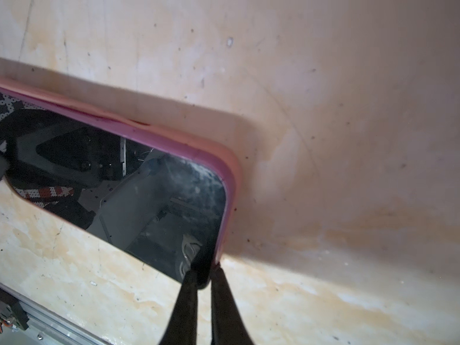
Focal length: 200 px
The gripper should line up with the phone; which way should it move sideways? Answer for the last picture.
left
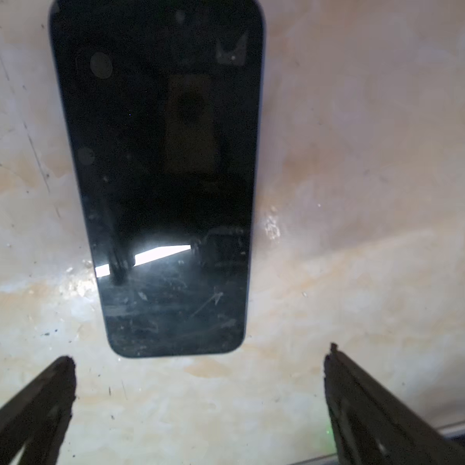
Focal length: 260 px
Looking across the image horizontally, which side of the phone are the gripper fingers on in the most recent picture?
right
